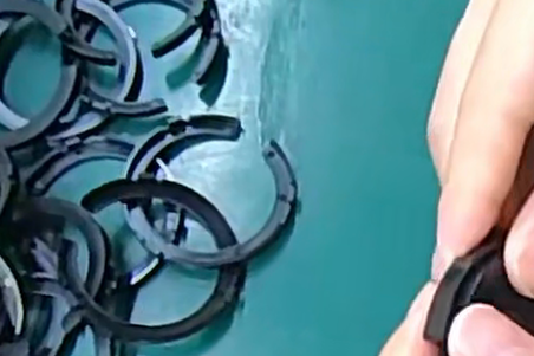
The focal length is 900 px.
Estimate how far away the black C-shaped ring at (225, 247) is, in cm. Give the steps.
Opposite edges: (121, 199), (297, 199)
Physical span ≈ 5.4 cm
Span in pixels = 297 - 121 = 176 px
Depth = focal length × physical span / span in pixels = 900 × 5.4 / 176 = 27.6 cm
